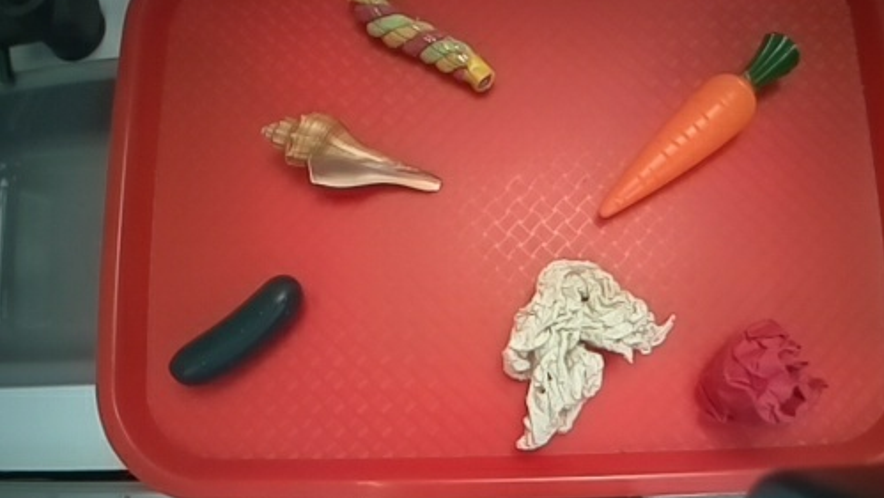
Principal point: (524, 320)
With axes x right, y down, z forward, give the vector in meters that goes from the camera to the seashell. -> [-0.085, -0.077, 0.273]
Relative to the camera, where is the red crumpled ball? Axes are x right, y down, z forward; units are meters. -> [0.102, 0.025, 0.250]
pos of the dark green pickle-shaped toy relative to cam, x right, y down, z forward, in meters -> [-0.133, 0.005, 0.267]
